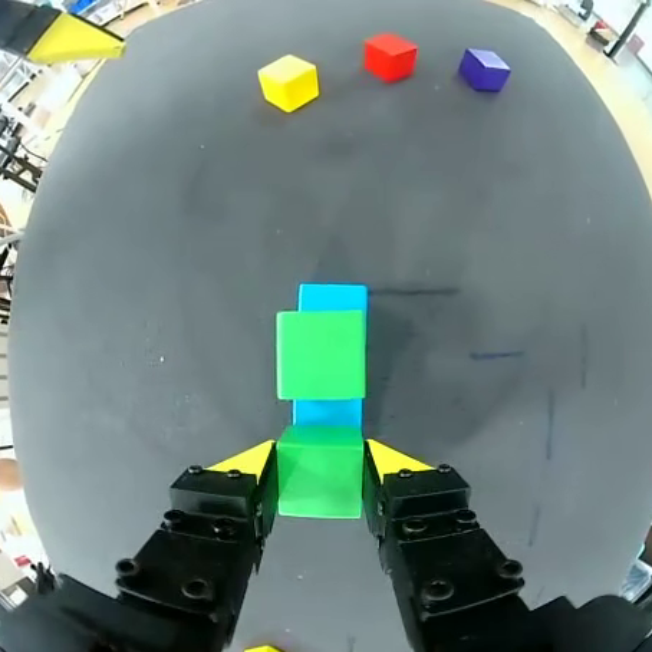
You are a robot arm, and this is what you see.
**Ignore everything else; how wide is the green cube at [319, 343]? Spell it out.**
Three centimetres

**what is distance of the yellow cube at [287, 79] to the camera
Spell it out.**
Fourteen centimetres

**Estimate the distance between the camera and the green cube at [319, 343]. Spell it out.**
Ten centimetres

